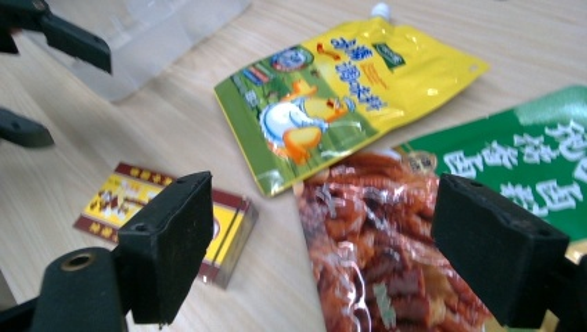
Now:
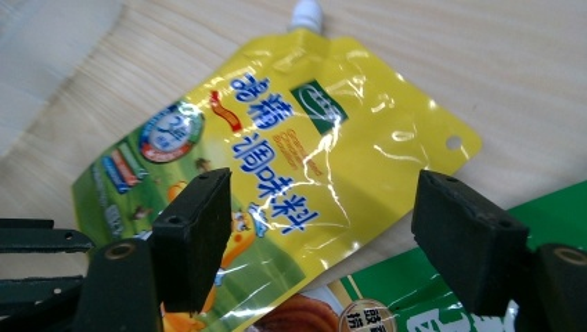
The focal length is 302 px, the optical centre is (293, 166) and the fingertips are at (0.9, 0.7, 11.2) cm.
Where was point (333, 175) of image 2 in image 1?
[396, 88]
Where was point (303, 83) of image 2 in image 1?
[378, 43]
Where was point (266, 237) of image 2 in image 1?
[355, 112]
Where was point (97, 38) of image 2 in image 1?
[229, 19]
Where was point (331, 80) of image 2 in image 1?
[395, 44]
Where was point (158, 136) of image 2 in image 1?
[283, 60]
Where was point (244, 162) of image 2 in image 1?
[342, 75]
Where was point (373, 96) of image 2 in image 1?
[422, 53]
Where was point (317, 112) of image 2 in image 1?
[387, 57]
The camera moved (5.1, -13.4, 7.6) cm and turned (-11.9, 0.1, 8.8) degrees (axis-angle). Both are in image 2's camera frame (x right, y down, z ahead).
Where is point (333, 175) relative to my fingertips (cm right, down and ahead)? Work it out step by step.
In image 1: (396, 88)
Lens distortion: small
With the camera's turn undone = (396, 88) rotated by (11.9, -0.1, -8.8) degrees = (385, 0)
Disparity in y = 0 − 175 = -175 px
Pixels from centre = 0 − 166 = -166 px
Depth = (focal length × move down − pixels from centre × move ahead) ÷ disparity = (302 × (-13.4) − (-166) × 7.6) ÷ (-175) = (-4046.8 − (-1261.6)) ÷ (-175) = -2785.2 ÷ (-175) = 15.9 cm
Right of the camera = (x − centre x) × depth ÷ focal length = (333 − 293) × 15.9 ÷ 302 = 2.1 cm
Down from the camera = (y − centre y) × depth ÷ focal length = (175 − 166) × 15.9 ÷ 302 = 0.5 cm
Offset = (right, down, depth) − fingertips = (2.1, 0.5, 15.9) − (0.9, 0.7, 11.2) = (1.2, -0.2, 4.7) cm
Would closing now pinch that exact spot? no
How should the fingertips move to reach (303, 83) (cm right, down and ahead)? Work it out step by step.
In image 1: (378, 43)
Lens distortion: small
With the camera's turn undone = (378, 43) rotated by (11.9, -0.1, -8.8) degrees = (360, -52)
Disparity in y = -52 − 83 = -135 px
Pixels from centre = -52 − 166 = -218 px
Depth = (focal length × move down − pixels from centre × move ahead) ÷ disparity = (302 × (-13.4) − (-218) × 7.6) ÷ (-135) = (-4046.8 − (-1656.8)) ÷ (-135) = -2390 ÷ (-135) = 17.7 cm
Right of the camera = (x − centre x) × depth ÷ focal length = (303 − 293) × 17.7 ÷ 302 = 0.6 cm
Down from the camera = (y − centre y) × depth ÷ focal length = (83 − 166) × 17.7 ÷ 302 = -4.9 cm
Offset = (right, down, depth) − fingertips = (0.6, -4.9, 17.7) − (0.9, 0.7, 11.2) = (-0.3, -5.6, 6.5) cm
Would closing now pinch that exact spot? no
